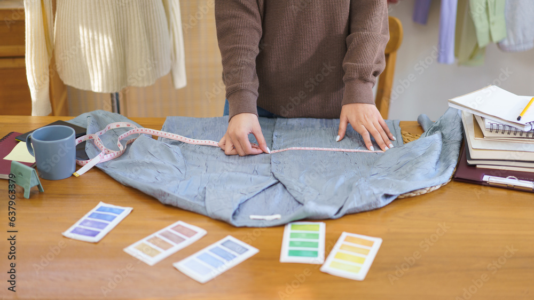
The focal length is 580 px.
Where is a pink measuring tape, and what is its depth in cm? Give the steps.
Position in the image: (164, 134)
Edges: (77, 143), (382, 151)
Size in pixels = √((382 - 77)² + (151 - 143)²) = 305 px
Real size ≈ 75.1 cm
Depth = focal length · real size / size in pixels = 580 · 75.1 / 305 = 142.8 cm
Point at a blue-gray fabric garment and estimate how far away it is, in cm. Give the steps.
Position in the image: (280, 170)
Edges: (79, 178), (453, 167)
Size in pixels = √((453 - 79)² + (178 - 167)²) = 374 px
Real size ≈ 83.9 cm
Depth = focal length · real size / size in pixels = 580 · 83.9 / 374 = 130.1 cm
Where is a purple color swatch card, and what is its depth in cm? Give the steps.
Position in the image: (97, 222)
Edges: (67, 237), (130, 207)
Size in pixels = √((130 - 67)² + (237 - 207)²) = 70 px
Real size ≈ 13.7 cm
Depth = focal length · real size / size in pixels = 580 · 13.7 / 70 = 113.5 cm
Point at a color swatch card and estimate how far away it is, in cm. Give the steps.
Position in the image: (215, 259)
Edges: (180, 270), (251, 246)
Size in pixels = √((251 - 180)² + (270 - 246)²) = 75 px
Real size ≈ 13.5 cm
Depth = focal length · real size / size in pixels = 580 · 13.5 / 75 = 104.4 cm
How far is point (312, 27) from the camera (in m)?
1.599
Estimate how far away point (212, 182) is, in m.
1.255
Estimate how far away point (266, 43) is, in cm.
163.9
